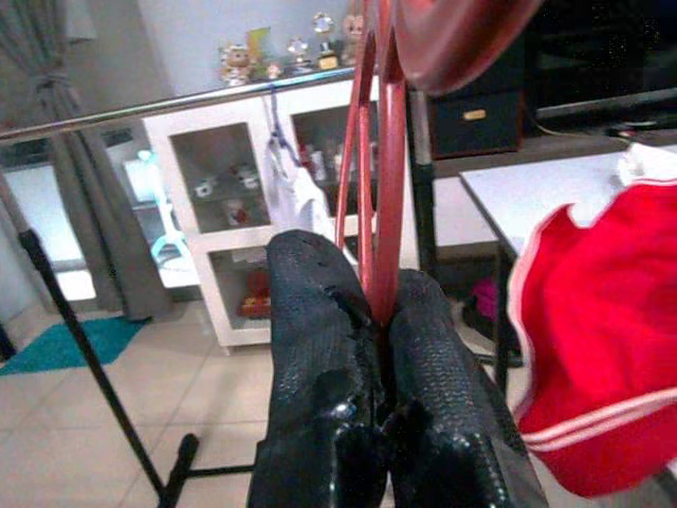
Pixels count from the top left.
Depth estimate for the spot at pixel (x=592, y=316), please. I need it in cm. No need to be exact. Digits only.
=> 26
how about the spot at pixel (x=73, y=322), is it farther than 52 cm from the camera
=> yes
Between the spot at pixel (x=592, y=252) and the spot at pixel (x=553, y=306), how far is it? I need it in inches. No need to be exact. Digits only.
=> 3
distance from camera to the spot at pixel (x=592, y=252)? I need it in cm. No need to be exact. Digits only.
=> 32
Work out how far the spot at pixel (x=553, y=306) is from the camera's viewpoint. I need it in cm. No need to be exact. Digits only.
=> 28
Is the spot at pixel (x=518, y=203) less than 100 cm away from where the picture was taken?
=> yes
